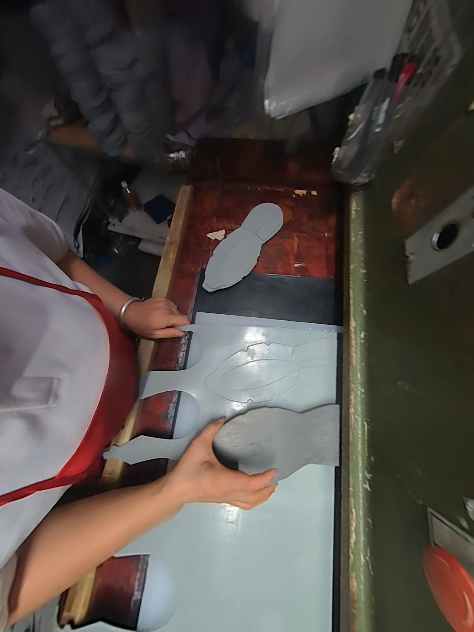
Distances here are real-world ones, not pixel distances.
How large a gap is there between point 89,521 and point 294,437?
292 millimetres

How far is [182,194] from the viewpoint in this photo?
49.9 cm

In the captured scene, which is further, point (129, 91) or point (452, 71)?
point (129, 91)

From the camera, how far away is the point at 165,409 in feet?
1.273

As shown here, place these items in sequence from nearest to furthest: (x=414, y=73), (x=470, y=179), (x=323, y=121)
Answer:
(x=470, y=179) → (x=414, y=73) → (x=323, y=121)

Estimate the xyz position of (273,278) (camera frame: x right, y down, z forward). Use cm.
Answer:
(8.2, -8.4, 44.7)

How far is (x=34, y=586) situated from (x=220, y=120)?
1.405m

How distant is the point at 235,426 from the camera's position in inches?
12.83

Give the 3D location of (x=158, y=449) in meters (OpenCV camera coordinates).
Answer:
(-0.135, 0.228, 0.343)

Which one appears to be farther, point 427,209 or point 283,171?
point 283,171

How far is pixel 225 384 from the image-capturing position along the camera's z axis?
1.203 ft

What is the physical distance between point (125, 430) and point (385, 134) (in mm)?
650

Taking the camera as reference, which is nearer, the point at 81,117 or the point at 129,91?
the point at 129,91

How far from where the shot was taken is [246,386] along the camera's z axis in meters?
0.365

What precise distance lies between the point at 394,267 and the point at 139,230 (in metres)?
1.349

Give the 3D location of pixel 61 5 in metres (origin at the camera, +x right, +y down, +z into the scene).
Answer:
(-0.482, -0.854, 0.551)

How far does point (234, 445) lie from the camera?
1.043ft

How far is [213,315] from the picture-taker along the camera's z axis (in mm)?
409

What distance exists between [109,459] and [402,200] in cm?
61.2

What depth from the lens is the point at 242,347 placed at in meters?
0.386

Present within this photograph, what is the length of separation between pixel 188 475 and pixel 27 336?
25.5cm

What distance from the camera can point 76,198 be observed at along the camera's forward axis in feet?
3.734

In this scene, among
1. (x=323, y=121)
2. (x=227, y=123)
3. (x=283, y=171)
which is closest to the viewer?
(x=283, y=171)
